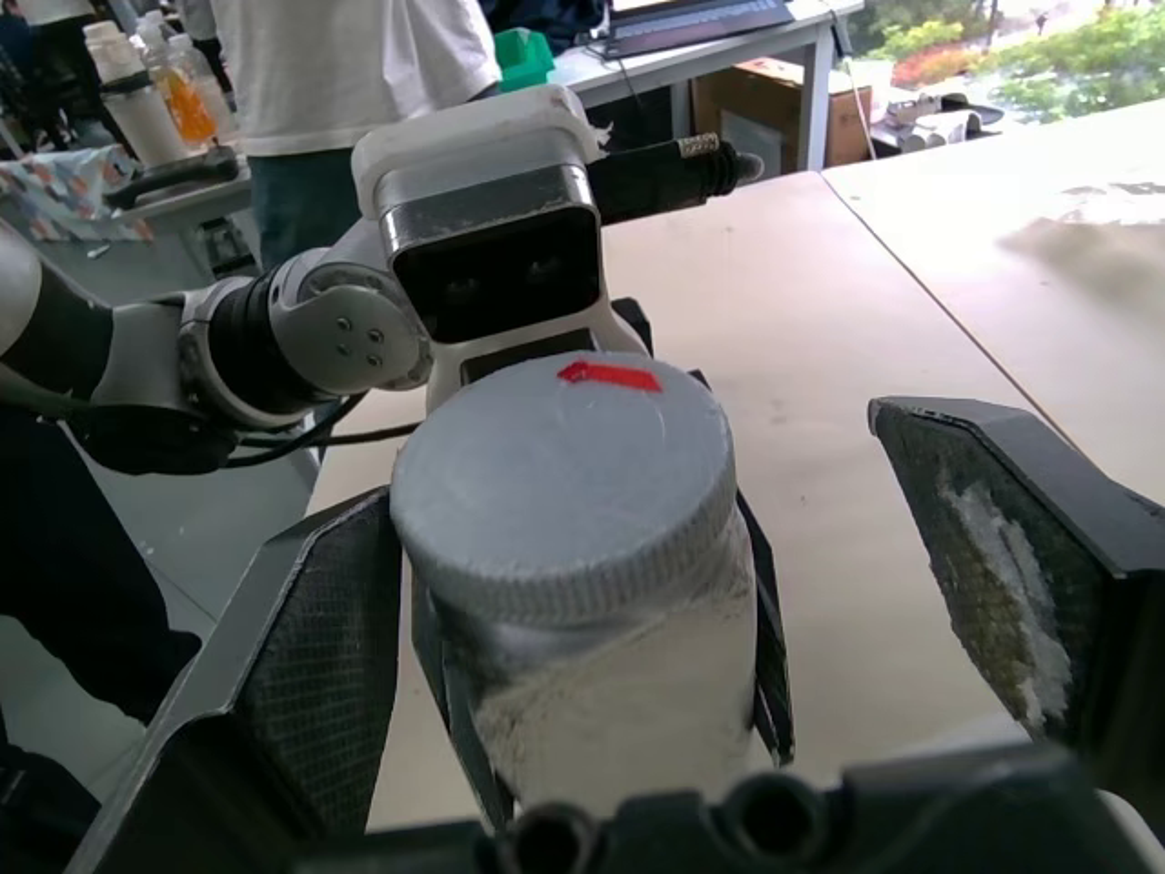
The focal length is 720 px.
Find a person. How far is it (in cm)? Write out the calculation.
Position in the image: (364, 71)
Opposite edges: (240, 134), (499, 82)
Size in pixels = sqrt((499 - 240)**2 + (134 - 82)**2) = 264 px
Physical size ~ 34.9 cm
Distance = focal length * physical size / size in pixels = 720 * 34.9 / 264 = 95.2 cm
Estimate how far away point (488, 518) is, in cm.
8.7
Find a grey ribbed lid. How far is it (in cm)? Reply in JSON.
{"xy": [559, 490], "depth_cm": 8.9}
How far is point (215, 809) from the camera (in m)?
0.060
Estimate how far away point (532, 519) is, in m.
0.086
